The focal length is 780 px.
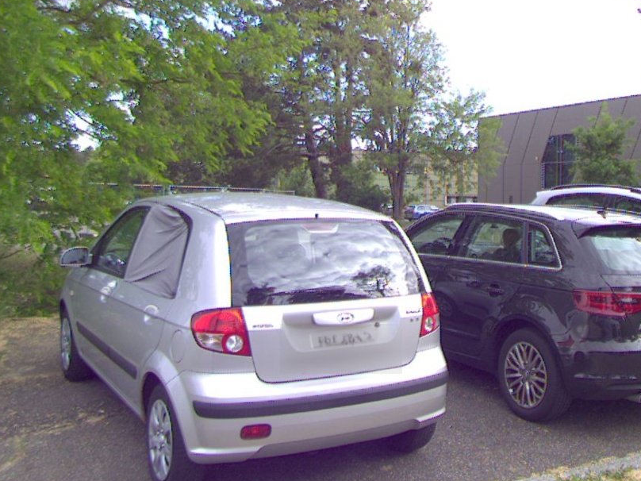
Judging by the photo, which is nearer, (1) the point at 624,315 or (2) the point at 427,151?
(1) the point at 624,315

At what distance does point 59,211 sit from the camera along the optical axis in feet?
27.6

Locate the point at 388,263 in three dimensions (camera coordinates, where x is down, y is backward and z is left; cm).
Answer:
(13, -463, -41)

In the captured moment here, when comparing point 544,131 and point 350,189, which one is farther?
point 544,131

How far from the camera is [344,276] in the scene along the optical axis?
4629 mm

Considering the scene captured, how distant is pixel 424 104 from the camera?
1827 inches

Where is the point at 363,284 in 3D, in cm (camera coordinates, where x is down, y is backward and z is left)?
(25, -463, -26)

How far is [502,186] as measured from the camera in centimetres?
7692

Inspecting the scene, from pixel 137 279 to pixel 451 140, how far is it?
44.4 meters

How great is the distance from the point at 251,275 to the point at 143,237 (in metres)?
0.78

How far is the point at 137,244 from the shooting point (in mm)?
4818

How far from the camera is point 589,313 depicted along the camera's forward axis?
16.3 feet

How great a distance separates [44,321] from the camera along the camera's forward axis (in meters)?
8.52

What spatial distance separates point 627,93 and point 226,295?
6501 cm

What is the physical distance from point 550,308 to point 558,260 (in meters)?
0.40

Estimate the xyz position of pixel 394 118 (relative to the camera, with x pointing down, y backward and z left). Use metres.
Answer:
(-7.51, -49.63, -4.83)

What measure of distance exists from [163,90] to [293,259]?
19.0 feet

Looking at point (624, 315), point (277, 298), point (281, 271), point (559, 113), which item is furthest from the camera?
point (559, 113)

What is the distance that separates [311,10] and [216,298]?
7.31 m

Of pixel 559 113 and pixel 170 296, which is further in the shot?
pixel 559 113

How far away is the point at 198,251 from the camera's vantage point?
4.02 meters

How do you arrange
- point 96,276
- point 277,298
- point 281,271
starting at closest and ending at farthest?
point 277,298 → point 281,271 → point 96,276

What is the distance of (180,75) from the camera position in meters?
9.94
